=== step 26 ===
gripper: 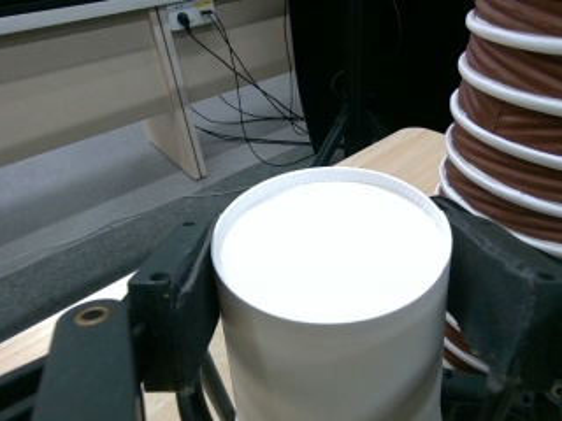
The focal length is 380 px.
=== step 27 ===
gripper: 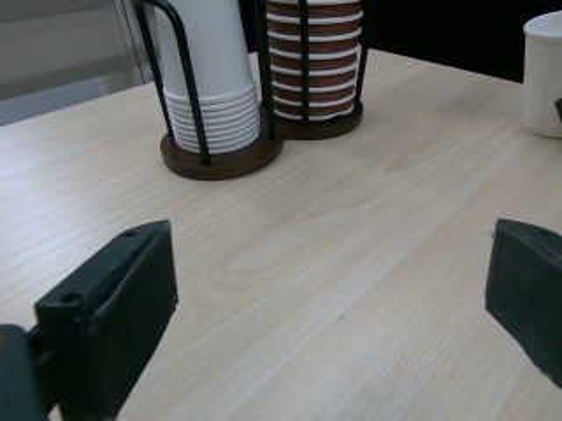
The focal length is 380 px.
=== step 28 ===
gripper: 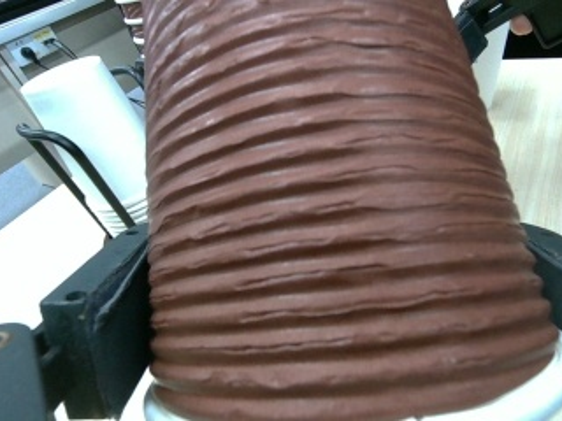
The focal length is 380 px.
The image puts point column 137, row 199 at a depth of 0.29 meters.
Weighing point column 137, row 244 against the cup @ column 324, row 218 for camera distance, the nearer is the cup @ column 324, row 218.
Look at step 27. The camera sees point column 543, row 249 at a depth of 0.08 meters.
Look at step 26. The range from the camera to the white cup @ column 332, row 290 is 0.08 meters.
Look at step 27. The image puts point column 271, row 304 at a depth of 0.21 meters.
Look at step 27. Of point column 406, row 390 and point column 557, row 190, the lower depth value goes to point column 406, row 390.
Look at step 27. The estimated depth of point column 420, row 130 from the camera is 0.36 meters.
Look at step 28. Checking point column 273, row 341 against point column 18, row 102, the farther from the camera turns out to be point column 18, row 102.
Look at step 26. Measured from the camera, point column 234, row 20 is 1.42 meters away.
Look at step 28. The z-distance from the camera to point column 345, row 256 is 0.05 meters.
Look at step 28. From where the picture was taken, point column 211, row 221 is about 0.06 meters away.
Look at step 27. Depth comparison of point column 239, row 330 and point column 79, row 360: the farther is point column 239, row 330.
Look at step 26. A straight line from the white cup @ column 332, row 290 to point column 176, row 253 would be 0.03 meters long.
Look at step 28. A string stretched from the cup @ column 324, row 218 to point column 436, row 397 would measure 0.03 meters.
